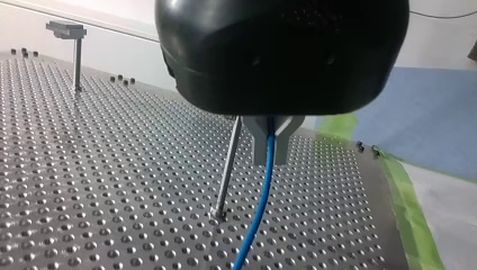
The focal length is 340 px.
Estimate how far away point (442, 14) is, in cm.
112.1
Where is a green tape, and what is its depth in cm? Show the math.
Pixel: (336, 125)
Endpoints: (321, 121), (353, 127)
Apparent size = sqrt((353 - 321)**2 + (127 - 121)**2) = 33 px
Physical size ~ 6.7 cm
Distance from the camera = focal length * physical size / apparent size = 340 * 6.7 / 33 = 69.0 cm
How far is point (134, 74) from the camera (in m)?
1.203
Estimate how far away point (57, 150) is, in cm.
40.8
